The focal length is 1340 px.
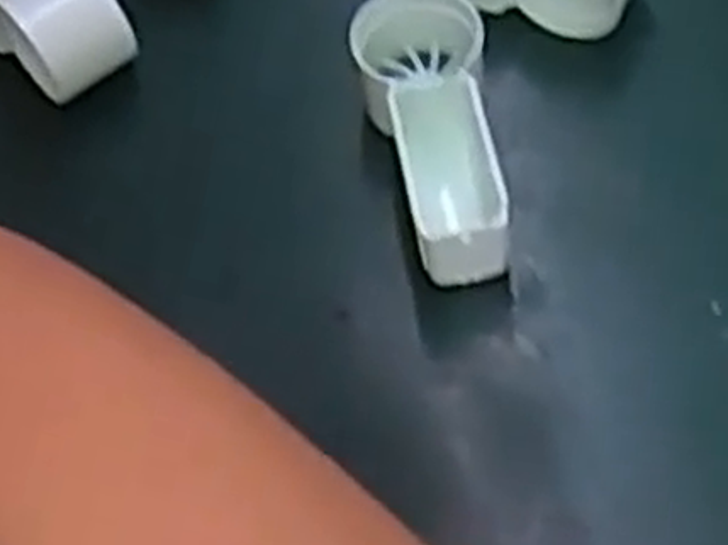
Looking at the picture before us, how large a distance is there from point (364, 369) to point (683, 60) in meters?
0.159

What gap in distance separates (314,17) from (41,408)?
202mm

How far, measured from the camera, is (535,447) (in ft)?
1.201

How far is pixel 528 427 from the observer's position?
1.211 feet

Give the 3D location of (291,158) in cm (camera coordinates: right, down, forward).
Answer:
(-2.4, -3.7, 43.4)

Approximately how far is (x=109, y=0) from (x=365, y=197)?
4.04 inches

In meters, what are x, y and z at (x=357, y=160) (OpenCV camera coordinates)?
(-0.002, -0.036, 0.429)

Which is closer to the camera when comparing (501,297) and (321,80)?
(501,297)

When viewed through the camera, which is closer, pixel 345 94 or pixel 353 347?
pixel 353 347

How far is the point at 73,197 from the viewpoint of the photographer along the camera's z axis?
0.427 m

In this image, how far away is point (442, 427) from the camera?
1.229 feet

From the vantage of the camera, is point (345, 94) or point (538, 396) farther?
point (345, 94)

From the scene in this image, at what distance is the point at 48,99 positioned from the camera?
1.481ft

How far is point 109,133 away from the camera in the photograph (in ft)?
1.456

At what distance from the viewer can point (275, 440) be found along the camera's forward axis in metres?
0.316

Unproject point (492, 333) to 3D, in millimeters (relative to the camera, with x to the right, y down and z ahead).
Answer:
(38, 18, 390)

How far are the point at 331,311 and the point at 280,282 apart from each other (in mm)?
20

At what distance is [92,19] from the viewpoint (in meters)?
0.422

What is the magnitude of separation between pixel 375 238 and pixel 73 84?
114 millimetres

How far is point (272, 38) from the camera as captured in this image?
0.459 metres

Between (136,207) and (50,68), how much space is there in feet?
0.174
